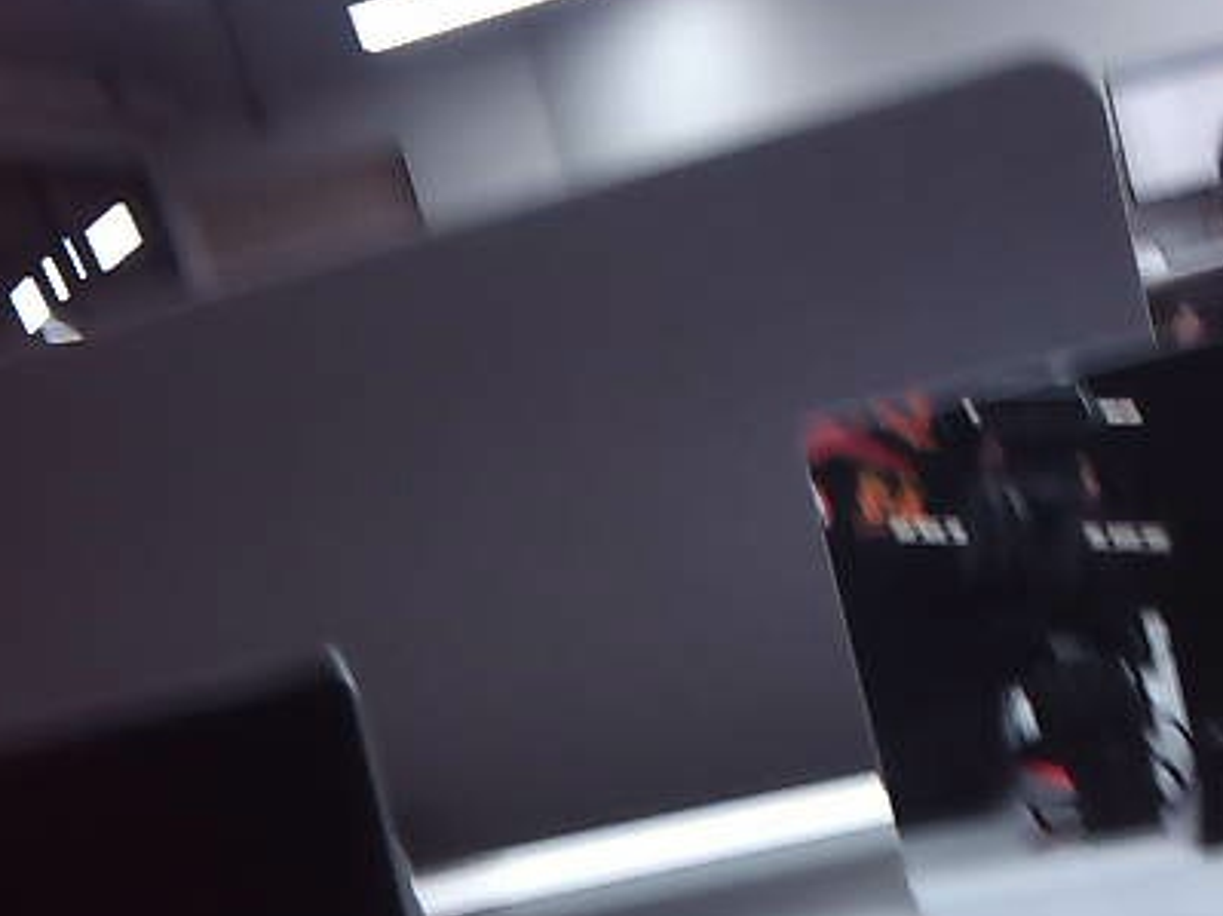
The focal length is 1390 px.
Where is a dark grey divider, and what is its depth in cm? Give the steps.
Position in the image: (488, 458)
Edge pixels: (389, 256), (557, 832)
Size in pixels = √((557 - 389)² + (832 - 256)²) = 600 px
Actual size ≈ 31.3 cm
Depth = focal length · actual size / size in pixels = 1390 · 31.3 / 600 = 72.5 cm
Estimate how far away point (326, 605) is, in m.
0.734
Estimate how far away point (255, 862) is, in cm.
28.6
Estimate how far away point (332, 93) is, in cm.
612.4
